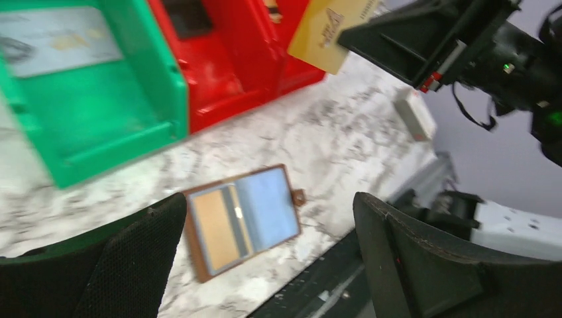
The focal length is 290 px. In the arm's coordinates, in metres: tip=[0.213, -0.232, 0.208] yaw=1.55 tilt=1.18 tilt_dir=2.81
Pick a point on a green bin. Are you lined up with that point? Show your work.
Green bin: at (92, 83)
Going straight down, the gripper lands at: (162, 210)
Offset right in the picture ~ -0.077 m
Offset up in the picture ~ 0.119 m
Picture right, in the arm's axes = (cos(yaw), sin(yaw)) = (cos(1.55), sin(1.55)) = (0.021, 1.000)
Picture up, in the arm's axes = (-sin(yaw), cos(yaw)) = (-1.000, 0.021)
Move = offset right * picture right + offset up * picture up = -0.077 * (0.021, 1.000) + 0.119 * (-1.000, 0.021) = (-0.121, -0.075) m
Goal = tip + move = (0.213, -0.232) + (-0.121, -0.075) = (0.092, -0.307) m
Distance to move = sqrt((-0.121)**2 + (-0.075)**2) = 0.142 m
Lined up (within 0.02 m)? 0.142 >= 0.02, so no
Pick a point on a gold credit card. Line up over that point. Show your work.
Gold credit card: at (331, 16)
Going straight down, the gripper lands at: (162, 210)
Offset right in the picture ~ 0.081 m
Offset up in the picture ~ 0.164 m
Picture right, in the arm's axes = (cos(yaw), sin(yaw)) = (cos(1.55), sin(1.55)) = (0.021, 1.000)
Picture up, in the arm's axes = (-sin(yaw), cos(yaw)) = (-1.000, 0.021)
Move = offset right * picture right + offset up * picture up = 0.081 * (0.021, 1.000) + 0.164 * (-1.000, 0.021) = (-0.162, 0.084) m
Goal = tip + move = (0.213, -0.232) + (-0.162, 0.084) = (0.051, -0.148) m
Distance to move = sqrt((-0.162)**2 + 0.084**2) = 0.182 m
Lined up to begin with (within 0.02 m)? 0.182 >= 0.02, so no
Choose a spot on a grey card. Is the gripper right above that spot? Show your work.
Grey card: at (55, 40)
Going straight down, the gripper lands at: (162, 210)
Offset right in the picture ~ -0.109 m
Offset up in the picture ~ 0.150 m
Picture right, in the arm's axes = (cos(yaw), sin(yaw)) = (cos(1.55), sin(1.55)) = (0.021, 1.000)
Picture up, in the arm's axes = (-sin(yaw), cos(yaw)) = (-1.000, 0.021)
Move = offset right * picture right + offset up * picture up = -0.109 * (0.021, 1.000) + 0.150 * (-1.000, 0.021) = (-0.152, -0.106) m
Goal = tip + move = (0.213, -0.232) + (-0.152, -0.106) = (0.061, -0.338) m
Distance to move = sqrt((-0.152)**2 + (-0.106)**2) = 0.185 m
Lined up (within 0.02 m)? 0.185 >= 0.02, so no
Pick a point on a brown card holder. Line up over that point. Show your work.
Brown card holder: at (242, 215)
Going straight down, the gripper lands at: (162, 210)
Offset right in the picture ~ 0.092 m
Offset up in the picture ~ -0.004 m
Picture right, in the arm's axes = (cos(yaw), sin(yaw)) = (cos(1.55), sin(1.55)) = (0.021, 1.000)
Picture up, in the arm's axes = (-sin(yaw), cos(yaw)) = (-1.000, 0.021)
Move = offset right * picture right + offset up * picture up = 0.092 * (0.021, 1.000) + (-0.004) * (-1.000, 0.021) = (0.006, 0.092) m
Goal = tip + move = (0.213, -0.232) + (0.006, 0.092) = (0.219, -0.140) m
Distance to move = sqrt(0.006**2 + 0.092**2) = 0.092 m
Lined up to begin with (within 0.02 m)? 0.092 >= 0.02, so no
